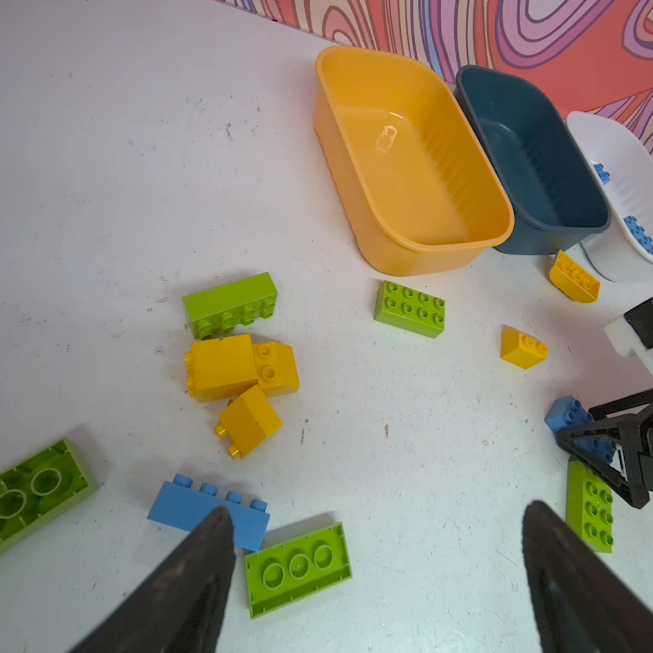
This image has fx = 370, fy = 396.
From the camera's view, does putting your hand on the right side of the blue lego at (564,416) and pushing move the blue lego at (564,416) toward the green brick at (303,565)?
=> yes
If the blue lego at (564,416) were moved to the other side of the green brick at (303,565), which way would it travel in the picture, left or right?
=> left
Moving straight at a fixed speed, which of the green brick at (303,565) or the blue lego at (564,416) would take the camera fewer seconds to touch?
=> the green brick
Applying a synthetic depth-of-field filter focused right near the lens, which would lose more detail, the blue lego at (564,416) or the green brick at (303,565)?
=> the blue lego
